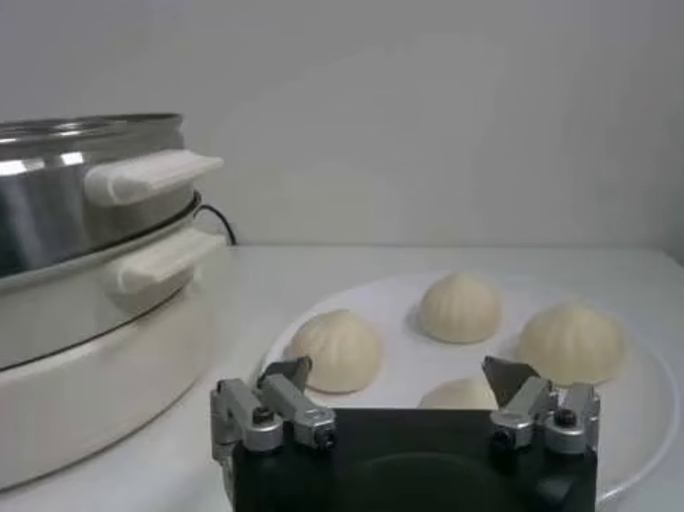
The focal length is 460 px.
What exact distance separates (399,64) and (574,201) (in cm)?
29.8

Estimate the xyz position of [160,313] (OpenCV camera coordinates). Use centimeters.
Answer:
(-12.9, 4.2, 33.8)

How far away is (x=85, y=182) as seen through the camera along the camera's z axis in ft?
0.878

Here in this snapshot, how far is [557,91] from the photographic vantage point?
554mm

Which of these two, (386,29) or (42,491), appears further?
(386,29)

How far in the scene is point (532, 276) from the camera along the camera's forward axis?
1.826 ft

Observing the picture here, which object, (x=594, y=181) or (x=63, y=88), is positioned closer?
(x=594, y=181)

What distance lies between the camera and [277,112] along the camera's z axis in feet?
2.147

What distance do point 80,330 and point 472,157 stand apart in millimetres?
495

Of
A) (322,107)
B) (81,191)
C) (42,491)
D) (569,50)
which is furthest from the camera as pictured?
(322,107)

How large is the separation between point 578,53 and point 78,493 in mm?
657

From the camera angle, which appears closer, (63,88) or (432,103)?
(432,103)

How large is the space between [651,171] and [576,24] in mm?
211

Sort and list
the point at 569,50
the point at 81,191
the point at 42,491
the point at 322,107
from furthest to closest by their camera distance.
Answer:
the point at 322,107 > the point at 569,50 > the point at 42,491 > the point at 81,191

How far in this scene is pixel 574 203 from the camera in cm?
59.8

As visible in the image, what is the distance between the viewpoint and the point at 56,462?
30.2 cm

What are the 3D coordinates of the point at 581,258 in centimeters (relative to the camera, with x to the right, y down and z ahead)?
(33.3, 0.3, 60.7)

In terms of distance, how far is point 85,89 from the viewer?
72.4cm

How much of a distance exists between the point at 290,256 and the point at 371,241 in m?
0.125

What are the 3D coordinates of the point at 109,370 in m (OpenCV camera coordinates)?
(-0.151, 0.075, 0.308)

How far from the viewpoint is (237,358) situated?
460mm

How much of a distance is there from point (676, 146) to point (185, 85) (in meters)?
0.671

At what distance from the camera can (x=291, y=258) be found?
698mm
